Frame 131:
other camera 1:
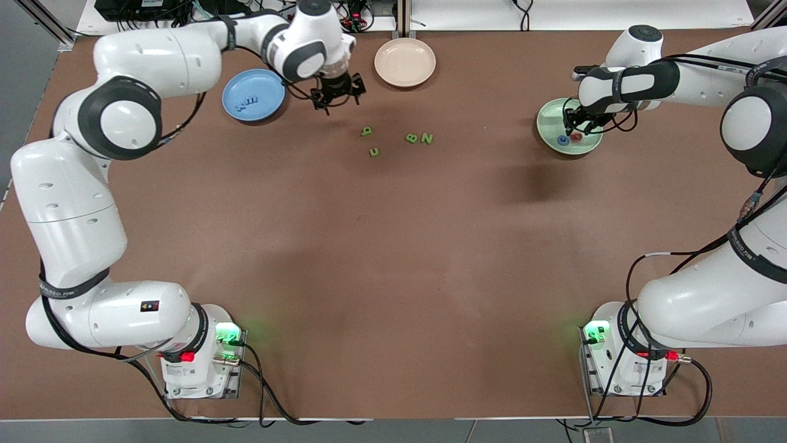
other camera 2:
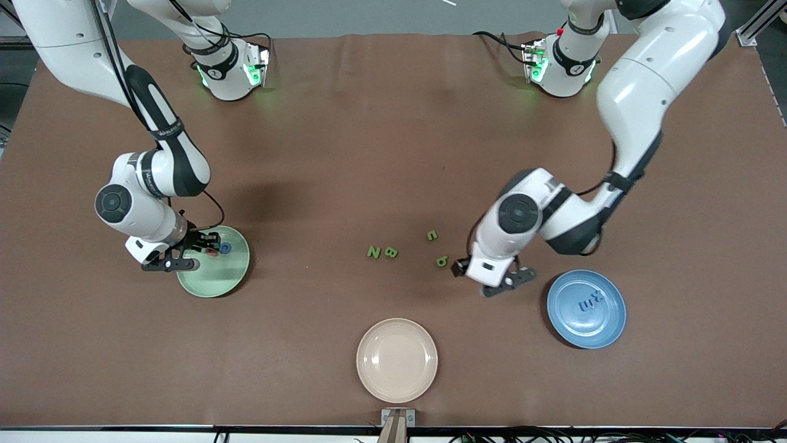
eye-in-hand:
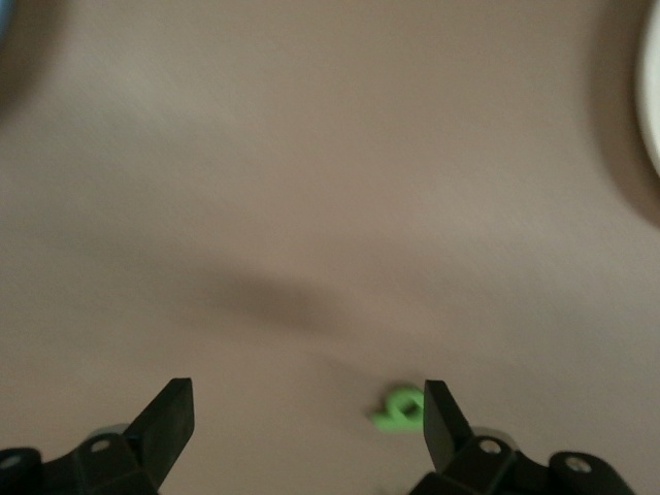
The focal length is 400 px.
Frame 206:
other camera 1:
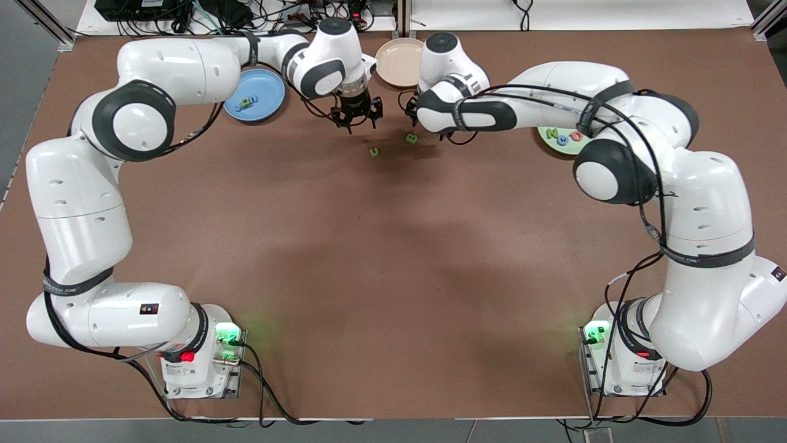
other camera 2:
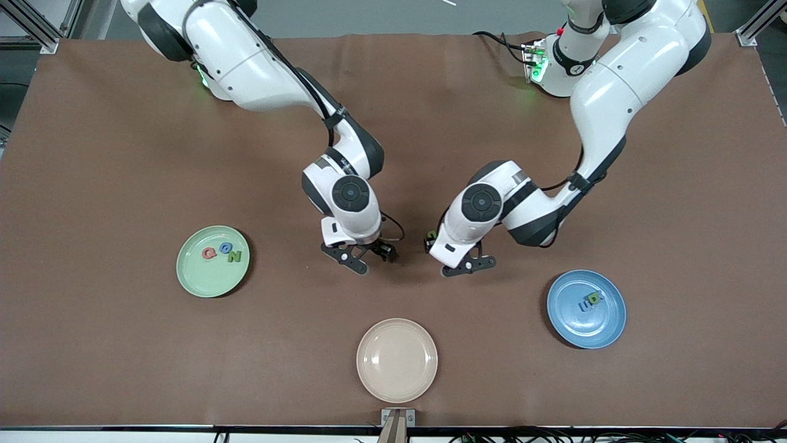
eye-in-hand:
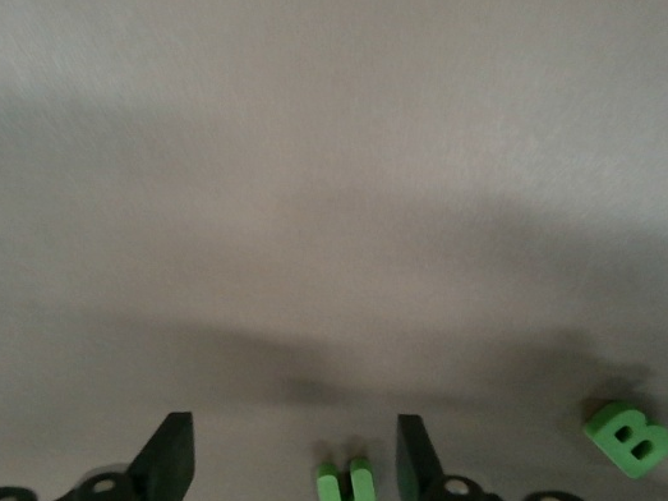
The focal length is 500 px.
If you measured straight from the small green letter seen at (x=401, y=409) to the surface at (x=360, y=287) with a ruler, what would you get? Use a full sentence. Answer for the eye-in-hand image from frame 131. The straight-line distance between the small green letter seen at (x=401, y=409) and the surface at (x=360, y=287) is 77 mm.
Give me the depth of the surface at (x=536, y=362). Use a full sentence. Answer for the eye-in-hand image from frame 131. The surface at (x=536, y=362) lies at roughly 235 mm from the camera.
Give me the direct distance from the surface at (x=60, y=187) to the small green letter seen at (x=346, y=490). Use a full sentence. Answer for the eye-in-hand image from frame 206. A straight line from the surface at (x=60, y=187) to the small green letter seen at (x=346, y=490) would be 167 mm long.
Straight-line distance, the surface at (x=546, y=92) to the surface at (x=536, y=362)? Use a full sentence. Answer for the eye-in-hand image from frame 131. Taking depth into account, the surface at (x=546, y=92) and the surface at (x=536, y=362) are 153 mm apart.
